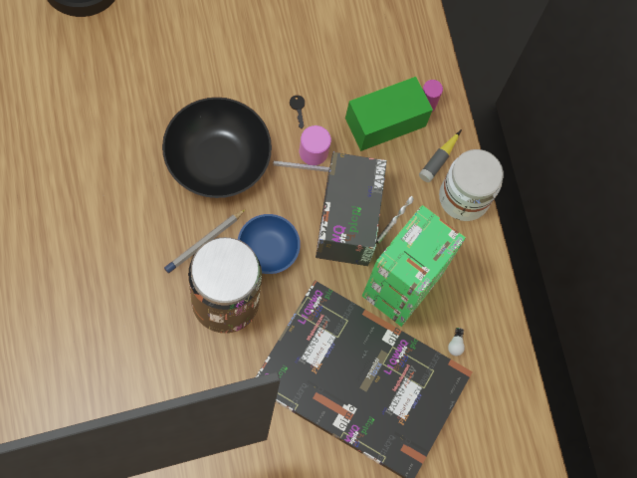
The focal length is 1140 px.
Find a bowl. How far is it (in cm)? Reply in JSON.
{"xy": [272, 241], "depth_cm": 148.8}
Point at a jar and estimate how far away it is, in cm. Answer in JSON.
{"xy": [225, 285], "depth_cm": 132.0}
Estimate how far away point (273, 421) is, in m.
1.42
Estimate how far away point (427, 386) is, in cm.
143.2
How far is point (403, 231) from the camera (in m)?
1.34
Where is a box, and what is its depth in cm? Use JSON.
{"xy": [351, 209], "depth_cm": 143.0}
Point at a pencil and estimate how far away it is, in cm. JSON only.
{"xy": [201, 241], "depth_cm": 147.5}
